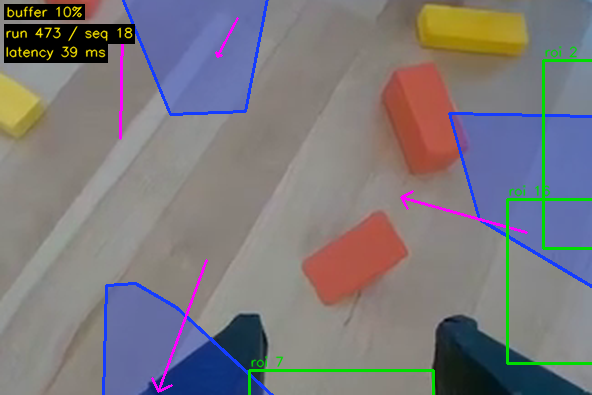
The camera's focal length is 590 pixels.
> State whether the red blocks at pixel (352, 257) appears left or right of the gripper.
right
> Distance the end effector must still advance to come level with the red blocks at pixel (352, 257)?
about 213 millimeters
